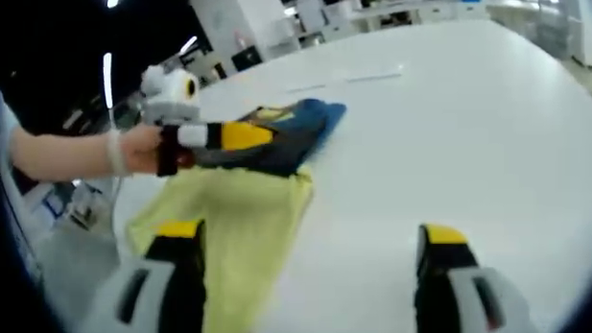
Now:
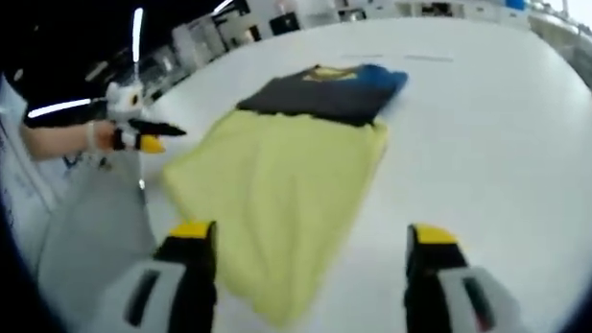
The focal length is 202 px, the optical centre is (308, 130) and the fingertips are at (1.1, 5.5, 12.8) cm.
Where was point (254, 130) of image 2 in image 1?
[196, 186]
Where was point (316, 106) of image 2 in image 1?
[248, 156]
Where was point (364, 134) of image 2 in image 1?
[288, 185]
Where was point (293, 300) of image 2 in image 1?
out of view
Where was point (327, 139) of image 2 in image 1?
[254, 194]
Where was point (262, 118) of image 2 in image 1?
[204, 173]
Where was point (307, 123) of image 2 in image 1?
[241, 176]
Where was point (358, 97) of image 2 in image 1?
[287, 141]
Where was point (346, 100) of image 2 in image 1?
[276, 146]
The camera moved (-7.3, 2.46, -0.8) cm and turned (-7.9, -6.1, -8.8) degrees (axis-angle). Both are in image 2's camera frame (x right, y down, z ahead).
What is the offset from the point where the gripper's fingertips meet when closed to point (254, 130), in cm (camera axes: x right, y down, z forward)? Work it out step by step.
Match in image 1: (196, 186)
Lens distortion: too large to triangulate
Depth ≈ 33.1 cm
Right of the camera ≈ -9.1 cm
Down from the camera ≈ -0.1 cm
Offset = (right, down, depth) − fingertips = (-9.1, -0.1, 33.1) − (1.1, 5.5, 12.8) = (-10.2, -5.6, 20.3) cm
Between the fingers? no
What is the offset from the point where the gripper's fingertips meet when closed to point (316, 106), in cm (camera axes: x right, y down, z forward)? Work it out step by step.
Match in image 1: (248, 156)
Lens distortion: small
Corrected for the turn = (248, 156) rotated by (7.9, 6.1, 8.8) degrees = (270, 120)
Disparity in x = 270 − 316 = -46 px
Pixels from centre = 270 − 308 = -38 px
Depth = (focal length × move right − pixels from centre × move ahead) ÷ disparity = (202 × (-7.3) − (-38) × (-0.8)) ÷ (-46) = (-1474.6 − 30.4) ÷ (-46) = -1505 ÷ (-46) = 32.7 cm
Right of the camera ≈ 1.2 cm
Down from the camera ≈ -4.0 cm
Offset = (right, down, depth) − fingertips = (1.2, -4.0, 32.7) − (1.1, 5.5, 12.8) = (0.1, -9.5, 19.9) cm
Between the fingers? no
